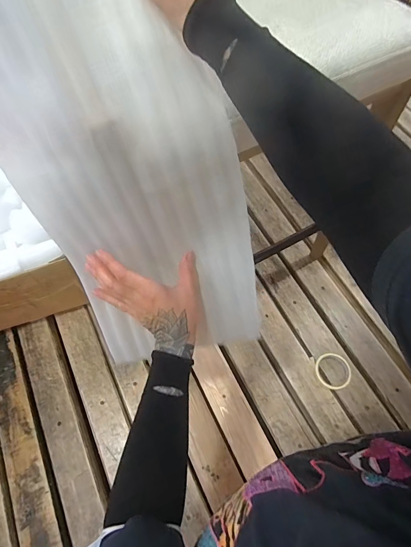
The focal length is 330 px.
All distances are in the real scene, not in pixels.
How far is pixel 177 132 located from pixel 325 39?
0.787ft

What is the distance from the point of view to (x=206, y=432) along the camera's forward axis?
818 mm

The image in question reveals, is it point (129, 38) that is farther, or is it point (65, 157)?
point (65, 157)

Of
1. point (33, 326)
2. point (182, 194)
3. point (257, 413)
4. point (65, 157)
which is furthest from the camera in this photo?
point (33, 326)

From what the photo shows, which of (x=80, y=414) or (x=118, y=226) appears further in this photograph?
(x=80, y=414)

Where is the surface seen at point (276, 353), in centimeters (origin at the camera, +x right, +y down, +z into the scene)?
(19.7, 22.0, 90.5)

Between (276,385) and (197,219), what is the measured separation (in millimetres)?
605

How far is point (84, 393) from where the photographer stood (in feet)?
2.819

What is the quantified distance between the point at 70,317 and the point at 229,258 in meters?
0.665

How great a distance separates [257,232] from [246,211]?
0.650m

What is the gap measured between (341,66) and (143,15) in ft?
0.825

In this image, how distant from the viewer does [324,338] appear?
920 millimetres

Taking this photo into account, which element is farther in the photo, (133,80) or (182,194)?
(182,194)

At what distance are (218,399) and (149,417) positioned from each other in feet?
1.543

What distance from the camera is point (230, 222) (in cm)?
43.9

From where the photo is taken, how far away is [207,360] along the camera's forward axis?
2.879ft

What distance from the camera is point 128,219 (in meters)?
0.404

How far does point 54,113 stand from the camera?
0.306 metres

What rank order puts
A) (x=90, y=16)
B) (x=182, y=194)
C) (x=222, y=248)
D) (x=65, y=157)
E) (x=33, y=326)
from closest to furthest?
(x=90, y=16) < (x=65, y=157) < (x=182, y=194) < (x=222, y=248) < (x=33, y=326)

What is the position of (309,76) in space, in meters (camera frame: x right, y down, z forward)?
(0.087, -0.166, 0.276)

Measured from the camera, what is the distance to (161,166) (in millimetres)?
365

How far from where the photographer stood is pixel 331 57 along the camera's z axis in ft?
1.324

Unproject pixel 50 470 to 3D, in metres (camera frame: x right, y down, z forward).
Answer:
(-0.370, 0.473, 0.787)
